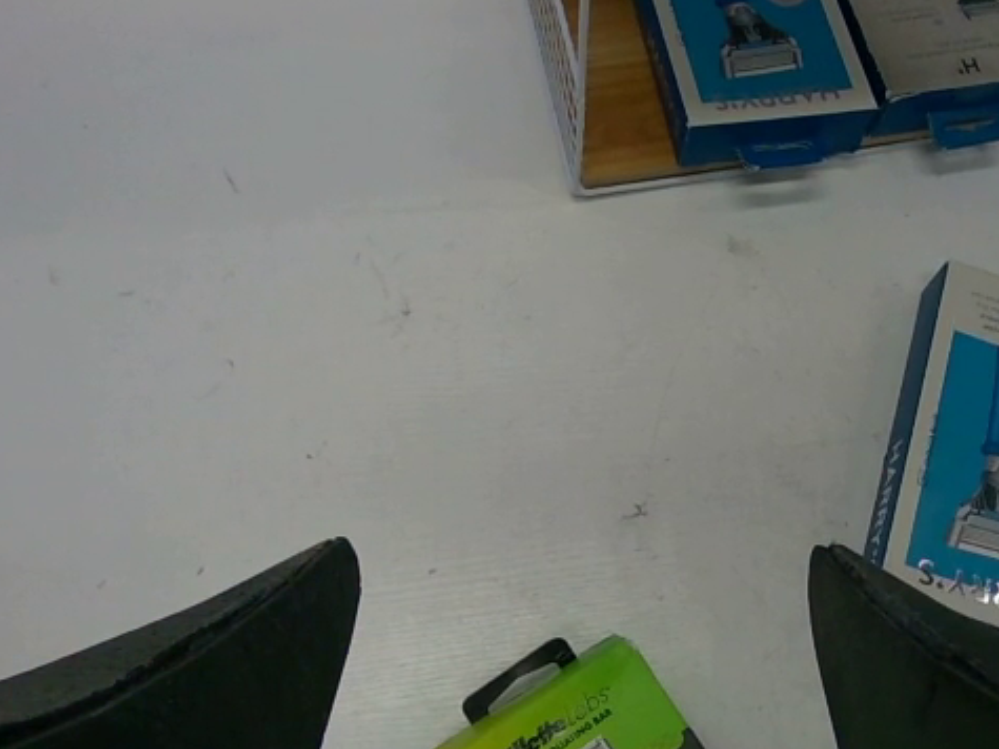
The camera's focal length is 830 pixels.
If a left-to-right scan line sweeps across the photo, does it pass the gripper before or after the blue pack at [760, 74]?

before

Which side edge of the frame is the blue pack closest to: left or right?

right

